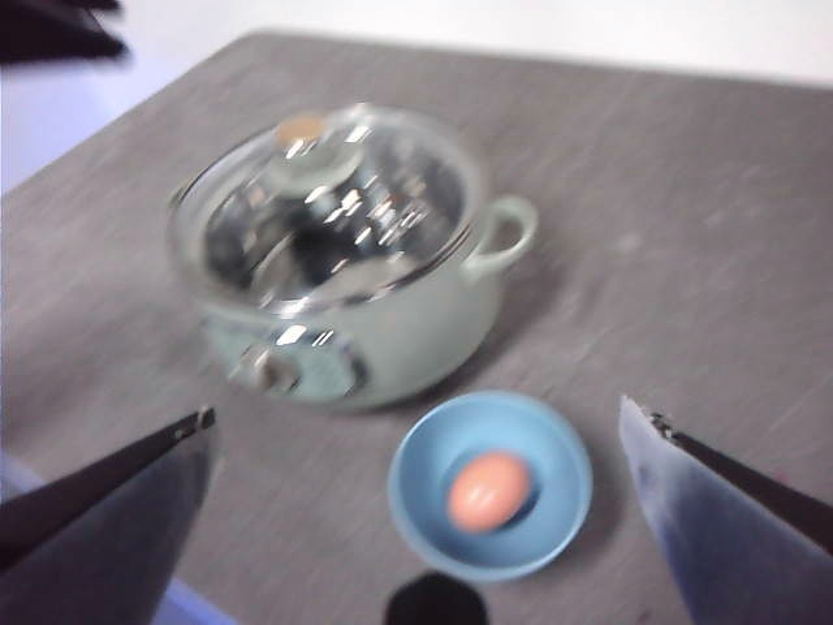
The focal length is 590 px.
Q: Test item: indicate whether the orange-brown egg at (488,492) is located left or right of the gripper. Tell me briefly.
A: My answer: right.
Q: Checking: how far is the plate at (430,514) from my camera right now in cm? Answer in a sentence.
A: The camera is 38.3 cm from the plate at (430,514).
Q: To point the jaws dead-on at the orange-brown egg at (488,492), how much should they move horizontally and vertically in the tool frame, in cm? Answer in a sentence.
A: Aligning the claw with the orange-brown egg at (488,492) in gripper coordinates takes 4.0 cm to the right and 17.0 cm down.
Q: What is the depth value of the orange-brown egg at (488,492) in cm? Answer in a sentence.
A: I'd estimate 37.2 cm.
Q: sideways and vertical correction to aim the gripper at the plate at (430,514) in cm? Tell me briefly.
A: About 0.3 cm to the right and 19.1 cm down.
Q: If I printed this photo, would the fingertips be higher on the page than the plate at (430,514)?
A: Yes.
